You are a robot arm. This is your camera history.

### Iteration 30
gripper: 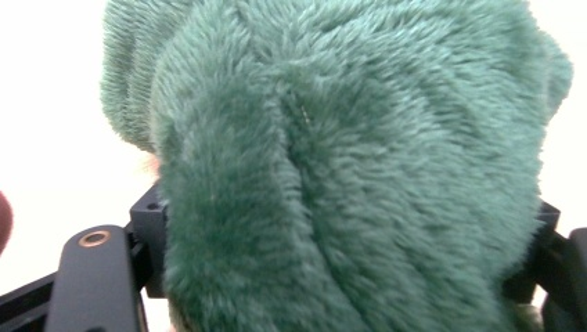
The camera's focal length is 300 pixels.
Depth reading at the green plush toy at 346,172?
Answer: Approx. 2.2 inches

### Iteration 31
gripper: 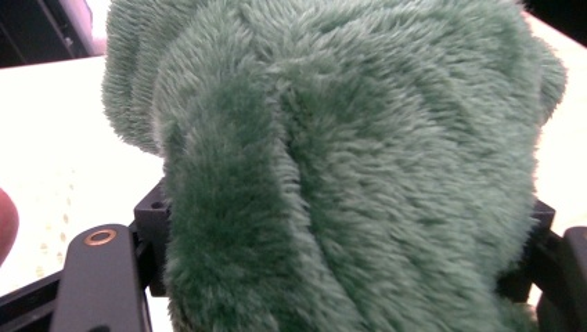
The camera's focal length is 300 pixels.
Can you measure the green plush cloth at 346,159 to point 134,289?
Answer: Approx. 1.9 inches
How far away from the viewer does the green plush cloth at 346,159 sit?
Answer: Approx. 2.2 inches
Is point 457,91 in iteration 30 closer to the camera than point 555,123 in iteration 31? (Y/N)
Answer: Y
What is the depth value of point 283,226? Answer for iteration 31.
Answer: Approx. 2.2 inches
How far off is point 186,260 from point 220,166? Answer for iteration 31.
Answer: Approx. 0.8 inches
